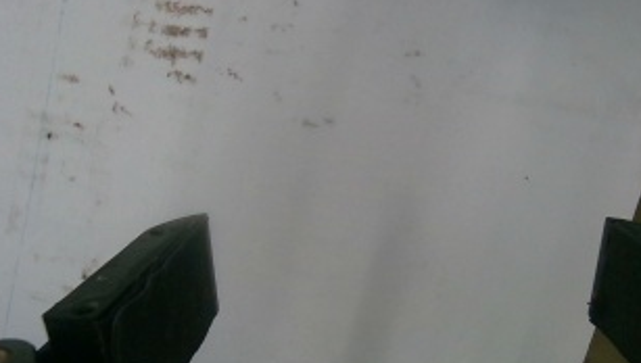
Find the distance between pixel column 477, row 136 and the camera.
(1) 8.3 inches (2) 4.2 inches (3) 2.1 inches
1
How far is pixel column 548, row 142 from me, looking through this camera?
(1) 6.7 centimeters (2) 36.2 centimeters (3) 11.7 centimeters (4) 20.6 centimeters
4
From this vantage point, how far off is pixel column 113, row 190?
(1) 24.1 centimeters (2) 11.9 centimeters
1
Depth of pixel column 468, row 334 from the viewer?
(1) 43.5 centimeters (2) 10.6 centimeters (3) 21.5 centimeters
3
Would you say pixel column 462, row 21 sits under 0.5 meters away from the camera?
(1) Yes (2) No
1
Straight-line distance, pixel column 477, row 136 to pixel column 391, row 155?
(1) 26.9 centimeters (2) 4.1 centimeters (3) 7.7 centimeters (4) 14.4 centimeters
2
